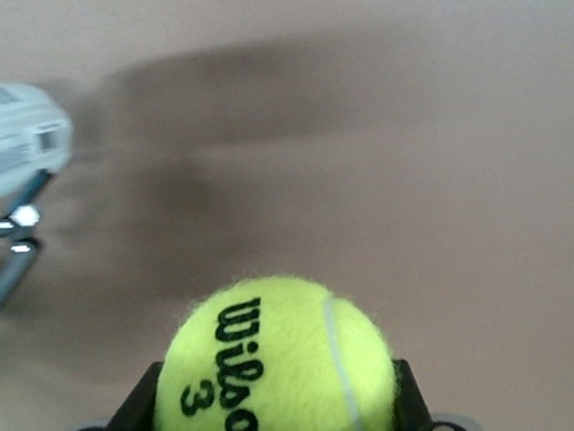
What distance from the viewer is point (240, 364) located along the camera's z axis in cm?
11.3

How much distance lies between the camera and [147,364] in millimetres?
576

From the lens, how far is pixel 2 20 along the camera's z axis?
17.51 inches

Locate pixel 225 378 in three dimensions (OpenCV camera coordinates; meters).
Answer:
(-0.013, 0.035, 0.113)

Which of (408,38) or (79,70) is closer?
(408,38)

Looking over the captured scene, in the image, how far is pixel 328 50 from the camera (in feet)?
1.34

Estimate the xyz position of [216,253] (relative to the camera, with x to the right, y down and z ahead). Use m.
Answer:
(-0.067, 0.036, 0.504)

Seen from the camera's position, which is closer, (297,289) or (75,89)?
(297,289)

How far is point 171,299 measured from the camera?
53.5cm

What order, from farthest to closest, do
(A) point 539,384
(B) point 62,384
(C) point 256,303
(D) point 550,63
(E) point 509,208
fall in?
1. (B) point 62,384
2. (A) point 539,384
3. (E) point 509,208
4. (D) point 550,63
5. (C) point 256,303

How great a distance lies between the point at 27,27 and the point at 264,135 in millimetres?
222

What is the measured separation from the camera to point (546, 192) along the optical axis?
42.4 cm

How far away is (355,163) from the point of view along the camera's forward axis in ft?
1.45

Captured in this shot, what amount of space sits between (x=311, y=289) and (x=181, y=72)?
13.70 inches

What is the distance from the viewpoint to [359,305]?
501 mm

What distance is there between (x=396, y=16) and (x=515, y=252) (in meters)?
0.23

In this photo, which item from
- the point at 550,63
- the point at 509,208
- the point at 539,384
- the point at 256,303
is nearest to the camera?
the point at 256,303

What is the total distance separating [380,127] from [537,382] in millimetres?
302

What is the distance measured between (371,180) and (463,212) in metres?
0.09

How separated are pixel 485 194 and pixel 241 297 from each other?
358 mm

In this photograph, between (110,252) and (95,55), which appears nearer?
(95,55)

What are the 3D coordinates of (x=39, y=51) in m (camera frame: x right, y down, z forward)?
(-0.214, -0.142, 0.450)

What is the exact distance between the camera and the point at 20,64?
18.04 inches
